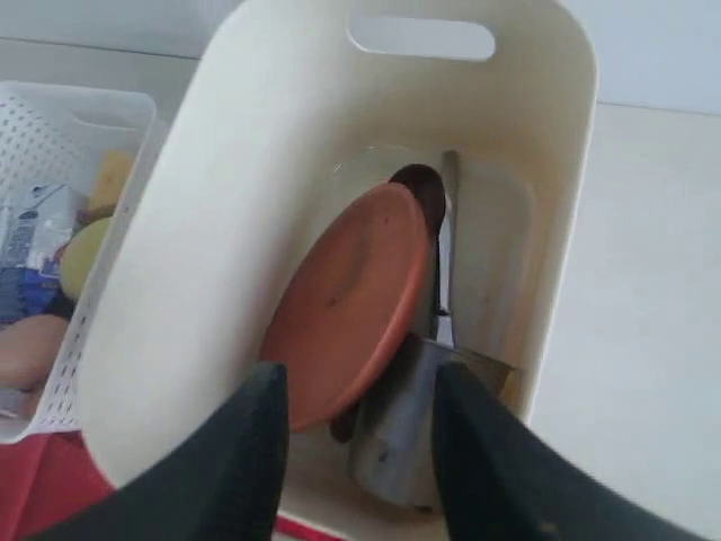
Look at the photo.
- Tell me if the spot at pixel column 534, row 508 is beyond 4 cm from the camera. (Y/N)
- Y
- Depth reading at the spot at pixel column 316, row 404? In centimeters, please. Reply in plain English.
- In this image, the depth of the spot at pixel column 316, row 404 is roughly 25.6 cm.
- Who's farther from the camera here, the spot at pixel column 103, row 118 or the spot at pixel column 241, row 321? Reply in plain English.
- For the spot at pixel column 103, row 118 versus the spot at pixel column 241, row 321, the deeper object is the spot at pixel column 103, row 118.
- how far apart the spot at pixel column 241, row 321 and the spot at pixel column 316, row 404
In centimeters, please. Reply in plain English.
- The 3D distance between the spot at pixel column 241, row 321 and the spot at pixel column 316, row 404 comes to 9.7 cm.
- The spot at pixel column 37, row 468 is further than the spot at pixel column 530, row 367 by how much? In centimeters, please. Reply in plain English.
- How much farther the spot at pixel column 37, row 468 is than the spot at pixel column 530, row 367 from the camera: 18.6 cm.
